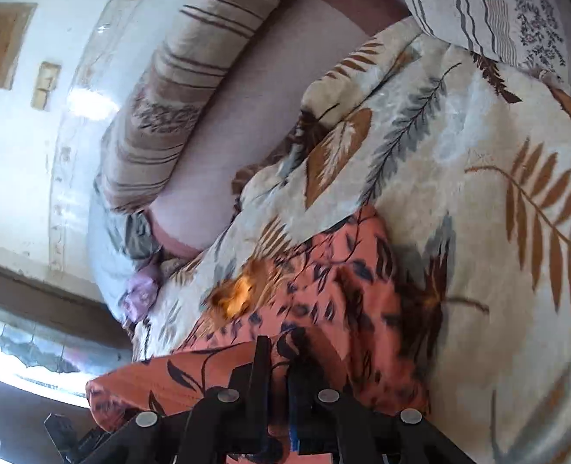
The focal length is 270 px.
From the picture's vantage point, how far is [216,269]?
1.730 feet

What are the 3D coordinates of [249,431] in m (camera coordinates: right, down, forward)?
(-0.010, 0.055, 0.058)

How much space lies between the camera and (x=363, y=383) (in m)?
0.18

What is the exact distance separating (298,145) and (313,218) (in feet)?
0.44

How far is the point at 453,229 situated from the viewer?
187 millimetres

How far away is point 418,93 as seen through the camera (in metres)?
0.28

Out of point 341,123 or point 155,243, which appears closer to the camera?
point 341,123

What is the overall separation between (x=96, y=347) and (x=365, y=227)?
1.44 m

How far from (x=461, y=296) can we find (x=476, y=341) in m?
0.04

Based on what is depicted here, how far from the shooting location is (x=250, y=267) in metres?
0.39

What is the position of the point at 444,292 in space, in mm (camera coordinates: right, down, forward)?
(126, 43, 180)

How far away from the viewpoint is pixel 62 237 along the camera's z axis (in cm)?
92.5

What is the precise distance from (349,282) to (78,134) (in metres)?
0.91

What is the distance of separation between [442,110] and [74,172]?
1048 millimetres

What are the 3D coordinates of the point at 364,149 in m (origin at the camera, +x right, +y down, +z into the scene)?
(0.102, -0.108, 0.327)

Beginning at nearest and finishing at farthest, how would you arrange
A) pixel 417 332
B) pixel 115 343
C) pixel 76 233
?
pixel 417 332 → pixel 76 233 → pixel 115 343

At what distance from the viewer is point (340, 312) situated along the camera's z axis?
0.23m

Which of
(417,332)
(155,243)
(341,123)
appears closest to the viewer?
(417,332)

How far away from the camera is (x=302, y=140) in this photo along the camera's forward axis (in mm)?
404

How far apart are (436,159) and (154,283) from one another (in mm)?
732

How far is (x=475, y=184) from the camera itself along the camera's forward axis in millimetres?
175

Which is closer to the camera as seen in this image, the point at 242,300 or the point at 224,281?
the point at 242,300

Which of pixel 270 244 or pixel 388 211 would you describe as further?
pixel 270 244
